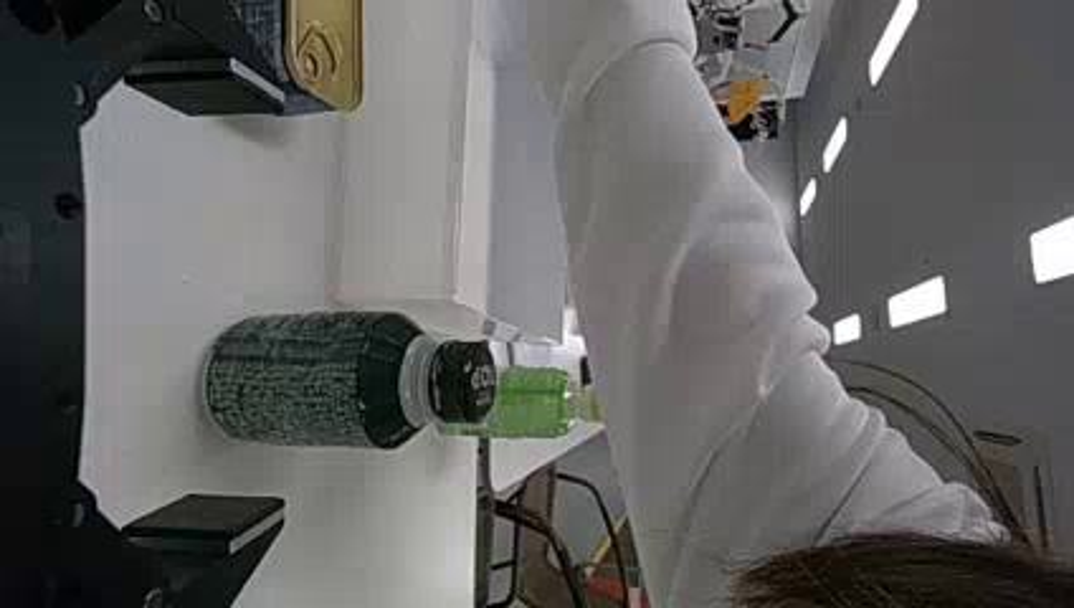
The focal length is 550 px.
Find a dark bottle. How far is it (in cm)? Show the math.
Pixel: (325, 378)
Edge pixels: (350, 312), (350, 444)
Apparent size = 444 − 312 = 132 px
True size ≈ 5.8 cm
Depth = focal length × true size ÷ apparent size = 550 × 5.8 ÷ 132 = 24.2 cm
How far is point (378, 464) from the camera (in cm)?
39.2
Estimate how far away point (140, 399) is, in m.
0.225
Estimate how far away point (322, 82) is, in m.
0.278
